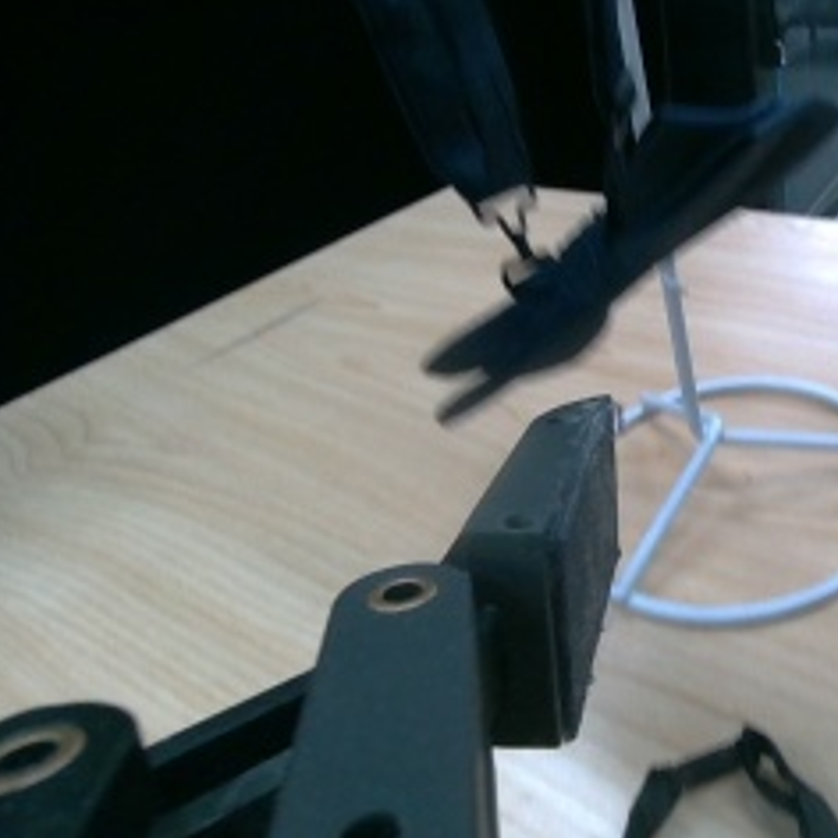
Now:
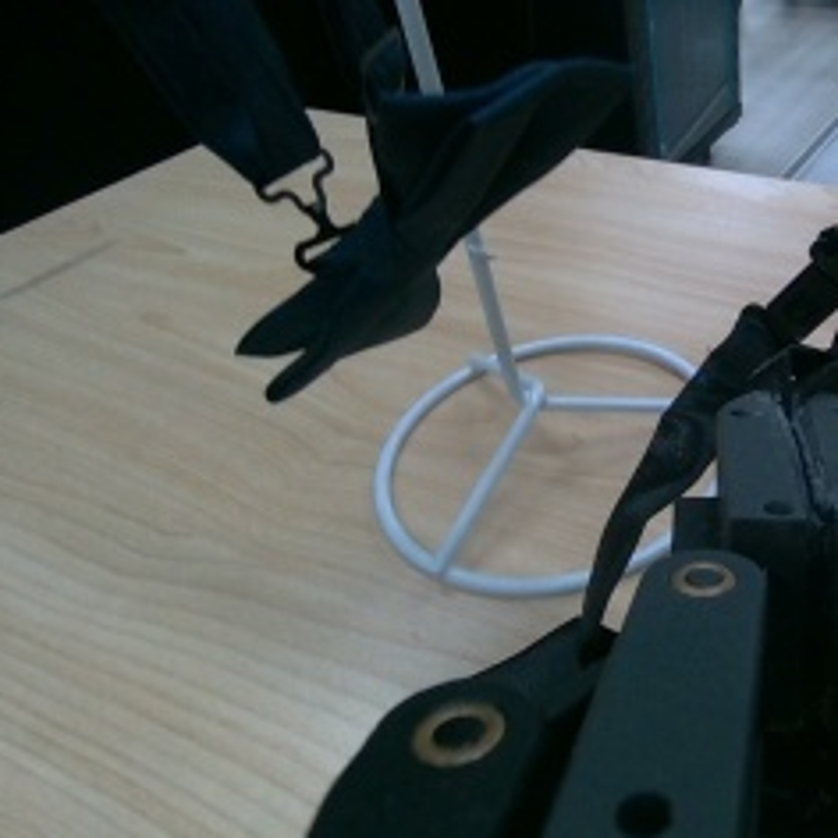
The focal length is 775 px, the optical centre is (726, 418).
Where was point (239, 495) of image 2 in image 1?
[430, 520]
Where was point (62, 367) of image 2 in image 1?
[278, 405]
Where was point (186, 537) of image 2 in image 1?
[384, 558]
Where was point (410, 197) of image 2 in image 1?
[640, 217]
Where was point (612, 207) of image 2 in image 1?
[768, 260]
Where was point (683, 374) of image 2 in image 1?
out of view
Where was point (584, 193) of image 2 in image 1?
[741, 249]
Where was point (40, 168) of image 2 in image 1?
[253, 247]
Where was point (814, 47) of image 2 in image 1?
out of view
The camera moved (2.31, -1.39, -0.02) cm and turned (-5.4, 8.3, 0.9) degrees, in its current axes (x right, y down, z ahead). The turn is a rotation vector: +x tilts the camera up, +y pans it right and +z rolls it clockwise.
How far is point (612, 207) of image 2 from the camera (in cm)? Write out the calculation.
In image 1: (768, 260)
Lens distortion: small
With the camera's turn undone = (768, 260) rotated by (5.4, -8.3, -0.9) degrees = (652, 182)
Disparity in x = 652 - 612 = 40 px
Pixels from centre = 652 - 726 = -74 px
Depth = (focal length · move right - pixels from centre · move ahead) / disparity = (775 · 2.31 - (-74) · (-0.02)) / 40 = (1790.25 - 1.48) / 40 = 1788.77 / 40 = 44.7 cm
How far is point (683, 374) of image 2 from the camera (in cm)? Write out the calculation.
In image 1: out of view, so can't triangulate
Estimated depth ≈ 32.7 cm
